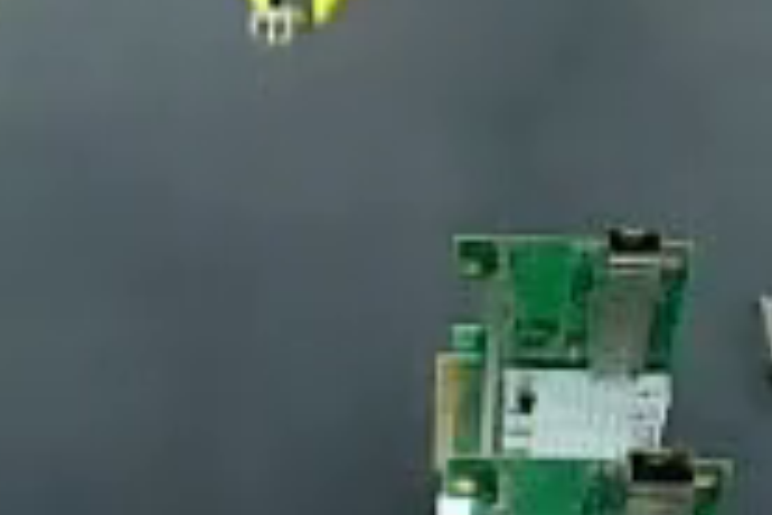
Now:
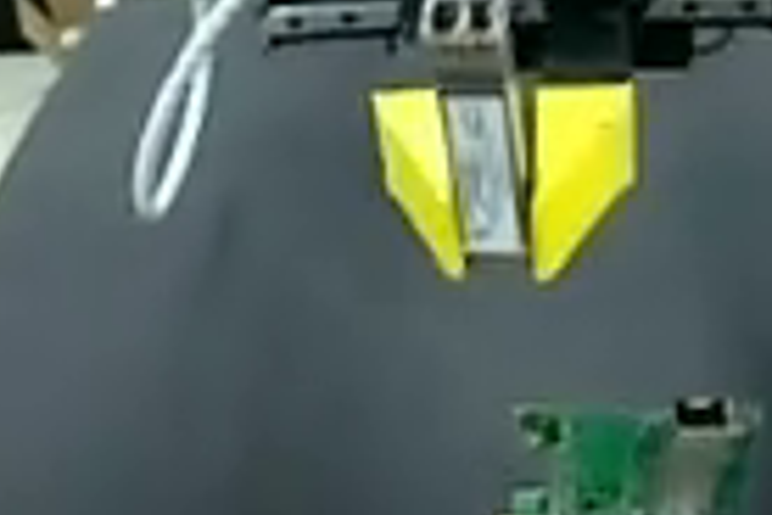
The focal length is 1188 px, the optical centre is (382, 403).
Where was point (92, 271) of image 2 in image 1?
[31, 173]
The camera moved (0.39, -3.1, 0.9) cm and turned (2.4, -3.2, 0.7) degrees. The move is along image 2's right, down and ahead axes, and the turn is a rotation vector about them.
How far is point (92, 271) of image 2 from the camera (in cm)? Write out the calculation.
In image 1: (31, 173)
Lens distortion: too large to triangulate
Depth ≈ 60.3 cm
